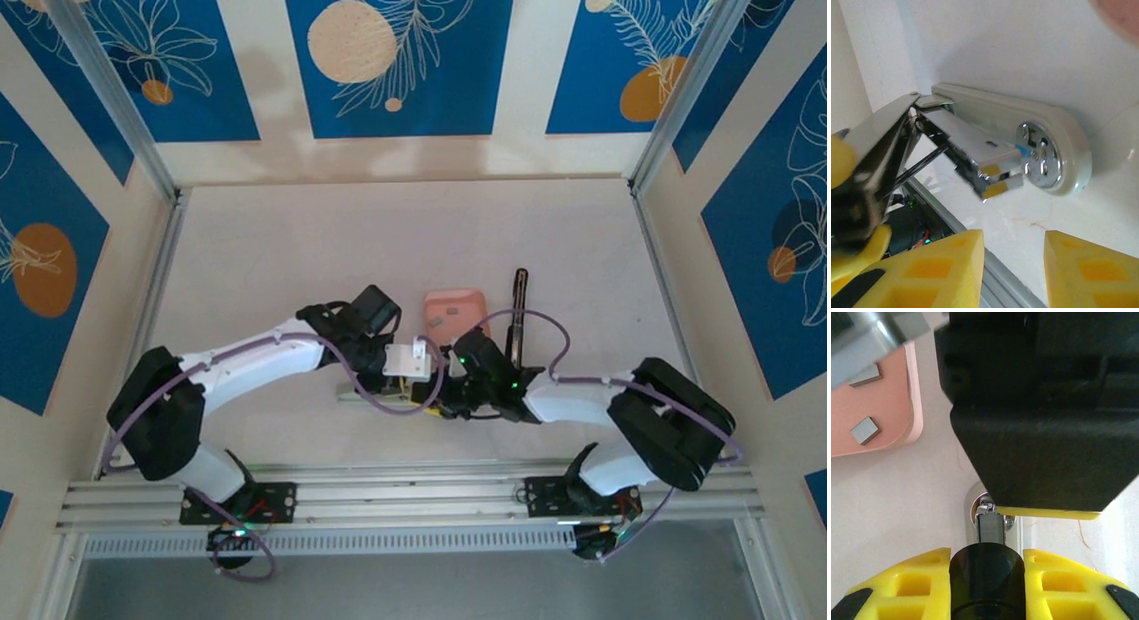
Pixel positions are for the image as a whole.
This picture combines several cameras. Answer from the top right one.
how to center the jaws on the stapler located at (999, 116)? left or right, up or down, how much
You'd go 8 millimeters left and 30 millimeters up.
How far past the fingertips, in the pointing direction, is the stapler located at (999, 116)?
Approx. 51 millimeters.
